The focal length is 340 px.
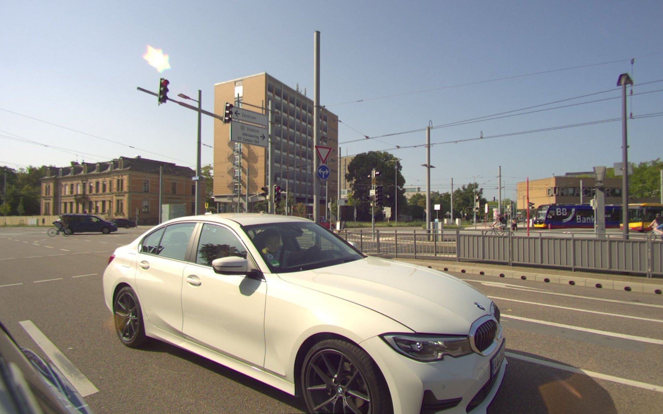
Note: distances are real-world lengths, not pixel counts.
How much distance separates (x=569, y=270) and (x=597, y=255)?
0.68 meters

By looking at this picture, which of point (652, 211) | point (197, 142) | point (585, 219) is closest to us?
point (197, 142)

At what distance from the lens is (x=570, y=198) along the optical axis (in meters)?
53.2

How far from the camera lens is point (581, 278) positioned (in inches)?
320

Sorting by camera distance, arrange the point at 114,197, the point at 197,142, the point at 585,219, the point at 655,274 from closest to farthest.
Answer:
the point at 655,274
the point at 197,142
the point at 585,219
the point at 114,197

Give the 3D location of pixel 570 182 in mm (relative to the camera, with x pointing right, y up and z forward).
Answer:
(37678, 3472, 53216)

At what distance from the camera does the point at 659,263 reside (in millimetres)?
7583

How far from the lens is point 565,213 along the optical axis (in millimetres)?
46116

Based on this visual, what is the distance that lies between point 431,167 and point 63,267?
19.7 meters

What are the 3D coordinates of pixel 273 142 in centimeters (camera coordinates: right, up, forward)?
(-256, 297, 1661)

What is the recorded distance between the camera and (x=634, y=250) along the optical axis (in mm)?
7832

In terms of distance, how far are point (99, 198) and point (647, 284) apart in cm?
8785

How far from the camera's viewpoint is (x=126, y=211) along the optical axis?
68.8 metres

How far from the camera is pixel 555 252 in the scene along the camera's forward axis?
884cm

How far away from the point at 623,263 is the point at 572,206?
4638 centimetres

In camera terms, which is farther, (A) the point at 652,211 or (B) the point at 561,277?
(A) the point at 652,211

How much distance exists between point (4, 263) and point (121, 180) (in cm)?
6769

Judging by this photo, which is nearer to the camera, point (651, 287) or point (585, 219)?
point (651, 287)

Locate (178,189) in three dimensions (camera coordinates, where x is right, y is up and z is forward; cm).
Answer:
(-3379, 363, 7850)

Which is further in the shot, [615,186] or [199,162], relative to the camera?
[615,186]

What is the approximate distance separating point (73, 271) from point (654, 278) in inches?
546

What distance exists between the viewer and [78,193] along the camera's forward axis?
7943cm

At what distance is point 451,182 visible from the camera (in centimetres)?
5029
